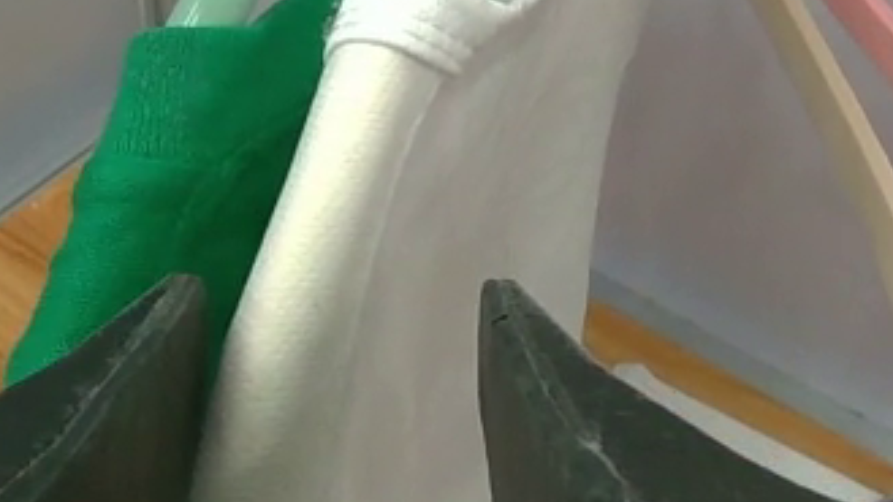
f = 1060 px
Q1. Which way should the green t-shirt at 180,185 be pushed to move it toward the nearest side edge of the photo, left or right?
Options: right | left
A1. left

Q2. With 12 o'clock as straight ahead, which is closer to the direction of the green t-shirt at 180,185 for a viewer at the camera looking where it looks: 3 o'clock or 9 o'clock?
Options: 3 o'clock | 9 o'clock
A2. 9 o'clock

